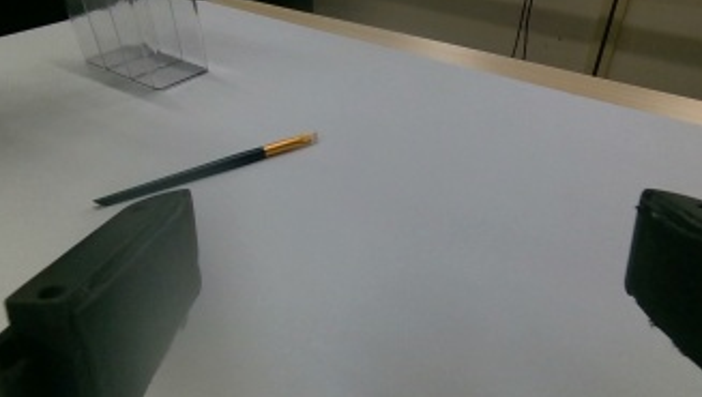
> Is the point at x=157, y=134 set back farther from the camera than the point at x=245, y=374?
Yes
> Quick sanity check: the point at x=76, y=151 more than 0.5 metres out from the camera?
No
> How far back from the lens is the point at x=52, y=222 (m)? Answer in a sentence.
I'd estimate 0.280 metres.
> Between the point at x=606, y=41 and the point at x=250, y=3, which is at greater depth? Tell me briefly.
The point at x=606, y=41, by depth.
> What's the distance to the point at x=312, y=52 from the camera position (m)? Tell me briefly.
Around 0.482 metres.
